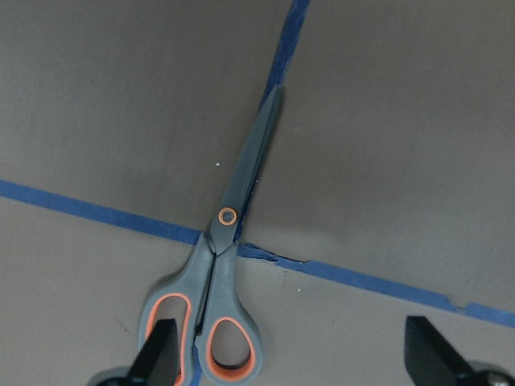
> Hey, is the hand aimed at the scissors to within about 0.032 meters?
no
> How far off is the scissors from whoever took this picture? Answer in a sentence.
The camera is separated from the scissors by 0.235 meters.
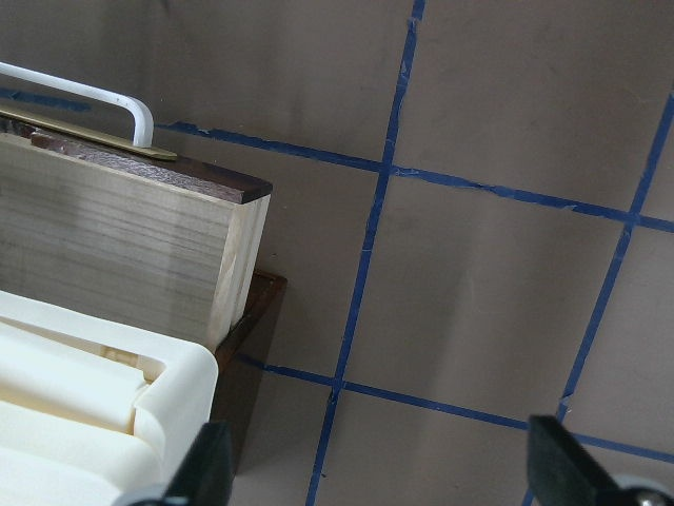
> How far off is the white handle from whoever took this picture? Answer in a sentence.
The camera is separated from the white handle by 0.326 meters.
